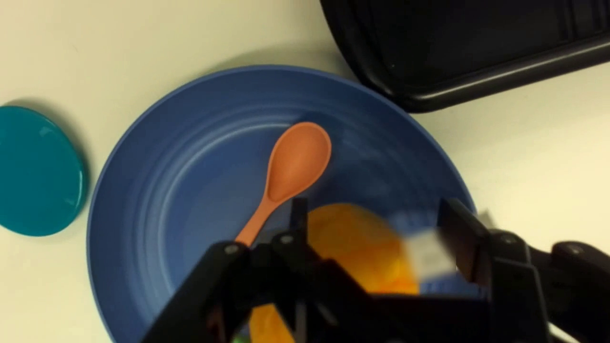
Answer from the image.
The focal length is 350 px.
camera range to the spot at pixel (397, 148):
21.1 cm
direct distance the plate at (209, 200)–the spot at pixel (78, 40):
14.9 cm
the plate at (209, 200) camera range:
24.7 cm
shallower of the spot at pixel (168, 166) and the spot at pixel (194, 311):
the spot at pixel (194, 311)
the spot at pixel (251, 302) z-depth:
11.7 cm
camera depth of the spot at pixel (71, 75):
25.5 cm
the spot at pixel (426, 216) z distance from camera:
22.1 cm
